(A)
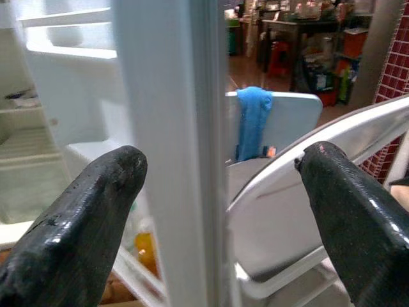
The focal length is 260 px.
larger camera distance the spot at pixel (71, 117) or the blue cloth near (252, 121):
the blue cloth near (252, 121)
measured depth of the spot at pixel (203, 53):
288 mm
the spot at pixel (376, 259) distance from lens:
60 mm
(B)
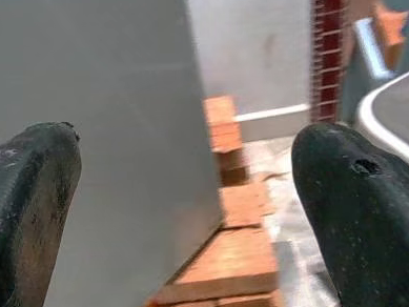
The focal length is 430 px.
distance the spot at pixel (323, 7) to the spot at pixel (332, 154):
974 mm
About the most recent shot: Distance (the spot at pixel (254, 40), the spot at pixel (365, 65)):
257 mm
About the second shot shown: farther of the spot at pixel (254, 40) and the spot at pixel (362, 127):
the spot at pixel (254, 40)
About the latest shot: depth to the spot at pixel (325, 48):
1040 mm
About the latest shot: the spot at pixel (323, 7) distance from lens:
967 mm
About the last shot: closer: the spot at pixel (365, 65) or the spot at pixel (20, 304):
the spot at pixel (20, 304)
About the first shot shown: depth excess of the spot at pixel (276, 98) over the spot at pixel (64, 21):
438 mm
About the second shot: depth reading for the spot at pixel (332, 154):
86 mm
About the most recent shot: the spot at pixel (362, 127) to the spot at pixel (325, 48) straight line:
483 mm
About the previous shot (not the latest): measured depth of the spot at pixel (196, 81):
304 mm
